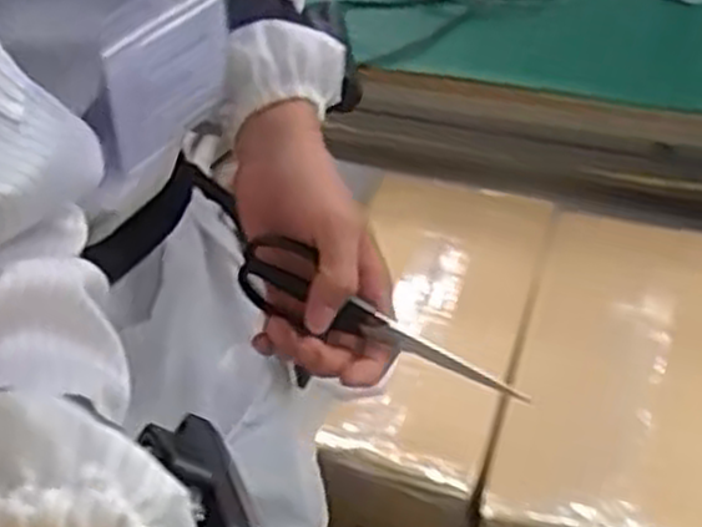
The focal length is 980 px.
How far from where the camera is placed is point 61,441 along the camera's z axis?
0.241m

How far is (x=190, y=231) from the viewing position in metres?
0.601

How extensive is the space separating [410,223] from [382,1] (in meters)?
0.330

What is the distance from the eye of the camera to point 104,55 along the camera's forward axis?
45.9 cm

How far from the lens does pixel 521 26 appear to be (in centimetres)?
119.5

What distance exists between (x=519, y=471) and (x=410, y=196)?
1.181ft

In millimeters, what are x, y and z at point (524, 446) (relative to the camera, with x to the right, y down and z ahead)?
(160, 170, 910)

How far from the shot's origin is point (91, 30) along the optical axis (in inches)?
18.04

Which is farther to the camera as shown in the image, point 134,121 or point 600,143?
point 600,143

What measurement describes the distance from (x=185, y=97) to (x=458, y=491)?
473mm

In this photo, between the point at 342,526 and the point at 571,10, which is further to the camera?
the point at 571,10

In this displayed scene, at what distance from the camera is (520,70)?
1112mm

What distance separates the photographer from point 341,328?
1.743 ft

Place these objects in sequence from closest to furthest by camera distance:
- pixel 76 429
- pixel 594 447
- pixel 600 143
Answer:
pixel 76 429 → pixel 594 447 → pixel 600 143

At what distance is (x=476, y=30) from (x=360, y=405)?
0.521 m

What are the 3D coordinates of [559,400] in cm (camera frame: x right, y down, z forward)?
(20.5, 13.5, 97.0)

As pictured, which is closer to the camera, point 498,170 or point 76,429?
point 76,429

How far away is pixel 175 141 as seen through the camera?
0.528 meters

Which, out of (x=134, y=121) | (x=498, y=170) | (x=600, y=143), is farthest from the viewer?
(x=498, y=170)

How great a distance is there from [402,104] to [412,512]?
52.1 centimetres

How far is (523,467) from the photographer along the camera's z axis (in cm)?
90.3

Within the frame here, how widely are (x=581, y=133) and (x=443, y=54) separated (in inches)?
7.33

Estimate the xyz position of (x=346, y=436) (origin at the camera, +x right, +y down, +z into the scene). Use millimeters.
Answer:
(-5, 157, 883)
